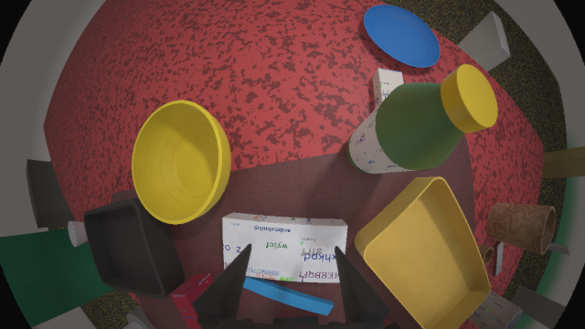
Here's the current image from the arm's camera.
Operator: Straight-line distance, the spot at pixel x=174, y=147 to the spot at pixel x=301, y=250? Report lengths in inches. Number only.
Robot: 8.3
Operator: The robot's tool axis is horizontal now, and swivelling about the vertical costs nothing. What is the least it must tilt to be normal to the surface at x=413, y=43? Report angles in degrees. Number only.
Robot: 90
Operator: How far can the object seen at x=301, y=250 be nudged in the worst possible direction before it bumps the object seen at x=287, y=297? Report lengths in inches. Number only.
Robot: 0.6
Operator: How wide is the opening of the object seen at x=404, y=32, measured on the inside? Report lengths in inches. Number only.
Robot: 5.3
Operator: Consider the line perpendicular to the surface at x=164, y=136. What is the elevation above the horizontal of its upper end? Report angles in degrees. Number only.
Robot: 28
